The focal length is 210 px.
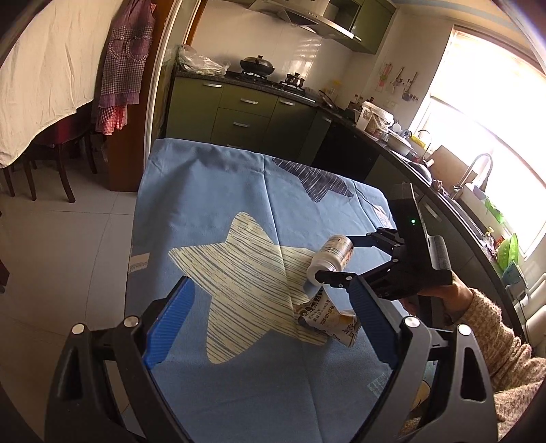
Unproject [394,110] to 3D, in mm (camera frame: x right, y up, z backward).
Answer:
(1135, 1036, -1475)

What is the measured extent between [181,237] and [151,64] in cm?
104.4

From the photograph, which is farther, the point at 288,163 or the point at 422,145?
the point at 422,145

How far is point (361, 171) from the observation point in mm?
1261

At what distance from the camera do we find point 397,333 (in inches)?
2.46

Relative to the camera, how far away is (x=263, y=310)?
0.228 metres

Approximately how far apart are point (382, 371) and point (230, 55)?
2357mm

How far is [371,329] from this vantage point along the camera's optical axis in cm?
8.0

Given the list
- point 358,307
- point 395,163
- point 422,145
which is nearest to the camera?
point 358,307

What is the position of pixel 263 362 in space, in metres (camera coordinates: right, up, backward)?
(-0.008, -0.143, -0.180)

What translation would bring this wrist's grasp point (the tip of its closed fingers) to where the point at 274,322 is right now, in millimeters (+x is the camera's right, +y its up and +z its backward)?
(4, -79, -89)

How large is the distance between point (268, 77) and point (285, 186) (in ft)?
6.232

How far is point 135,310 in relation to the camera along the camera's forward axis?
0.175 m

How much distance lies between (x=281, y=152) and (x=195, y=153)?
64.72 inches

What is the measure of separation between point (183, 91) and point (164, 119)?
0.934 ft

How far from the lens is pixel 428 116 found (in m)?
1.263

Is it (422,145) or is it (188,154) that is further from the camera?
(422,145)

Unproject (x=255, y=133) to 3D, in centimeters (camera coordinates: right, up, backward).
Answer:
(-13.5, 79.6, -173.7)

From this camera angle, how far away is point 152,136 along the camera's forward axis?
3.758 feet

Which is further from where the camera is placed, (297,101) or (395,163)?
(297,101)

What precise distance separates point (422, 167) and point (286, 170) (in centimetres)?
108.4

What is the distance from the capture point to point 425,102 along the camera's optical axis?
3.922 feet

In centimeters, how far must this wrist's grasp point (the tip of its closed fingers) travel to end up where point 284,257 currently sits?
17.1

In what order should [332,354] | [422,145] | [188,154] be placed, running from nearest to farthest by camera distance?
1. [332,354]
2. [188,154]
3. [422,145]

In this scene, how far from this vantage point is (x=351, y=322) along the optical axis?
20.5 centimetres

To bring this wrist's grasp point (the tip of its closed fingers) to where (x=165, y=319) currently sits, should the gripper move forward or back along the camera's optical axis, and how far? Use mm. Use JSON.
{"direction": "back", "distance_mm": 56}

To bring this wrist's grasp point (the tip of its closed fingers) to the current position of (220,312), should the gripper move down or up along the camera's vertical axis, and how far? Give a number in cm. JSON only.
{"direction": "down", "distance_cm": 6.3}
